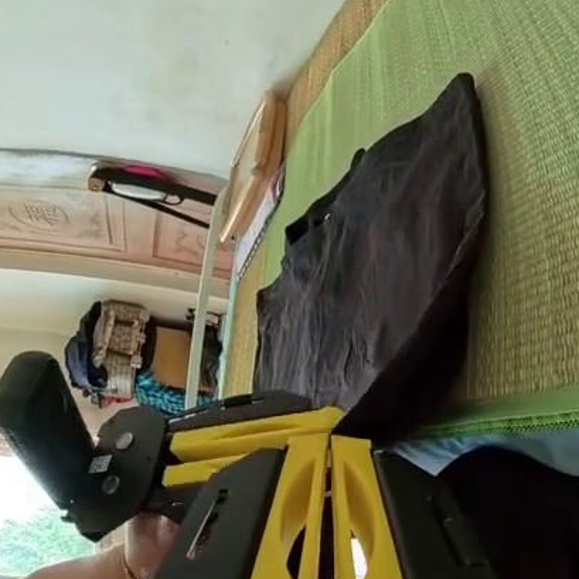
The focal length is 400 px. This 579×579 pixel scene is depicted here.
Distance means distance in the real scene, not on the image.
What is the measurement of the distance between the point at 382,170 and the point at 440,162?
0.109m

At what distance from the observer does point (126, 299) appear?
2.522 meters

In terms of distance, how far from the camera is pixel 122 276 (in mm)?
2298

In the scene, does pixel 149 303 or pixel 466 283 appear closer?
pixel 466 283

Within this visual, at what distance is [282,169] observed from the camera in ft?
3.273

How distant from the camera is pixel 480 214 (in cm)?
27.9

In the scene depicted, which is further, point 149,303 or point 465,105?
point 149,303

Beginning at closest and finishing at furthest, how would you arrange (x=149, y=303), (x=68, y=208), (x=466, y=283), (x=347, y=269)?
(x=466, y=283), (x=347, y=269), (x=68, y=208), (x=149, y=303)

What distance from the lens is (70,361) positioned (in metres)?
2.423

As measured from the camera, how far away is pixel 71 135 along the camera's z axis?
51.58 inches

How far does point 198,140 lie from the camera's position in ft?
4.483

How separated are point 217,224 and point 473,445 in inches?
48.91

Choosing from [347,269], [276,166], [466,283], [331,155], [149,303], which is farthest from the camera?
[149,303]

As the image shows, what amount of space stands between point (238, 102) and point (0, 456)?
3019 mm

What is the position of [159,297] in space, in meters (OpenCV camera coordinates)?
(-0.806, 0.020, 2.487)

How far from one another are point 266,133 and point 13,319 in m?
2.711

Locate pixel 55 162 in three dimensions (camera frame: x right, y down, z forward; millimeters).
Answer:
(-881, -558, 1446)

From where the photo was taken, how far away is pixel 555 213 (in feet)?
0.744

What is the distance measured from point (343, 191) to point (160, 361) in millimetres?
2267

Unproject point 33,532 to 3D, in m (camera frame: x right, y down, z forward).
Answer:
(-2.204, 1.747, 2.493)

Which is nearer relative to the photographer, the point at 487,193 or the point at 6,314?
the point at 487,193

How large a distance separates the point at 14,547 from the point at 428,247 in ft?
12.326

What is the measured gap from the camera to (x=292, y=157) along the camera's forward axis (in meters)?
0.960
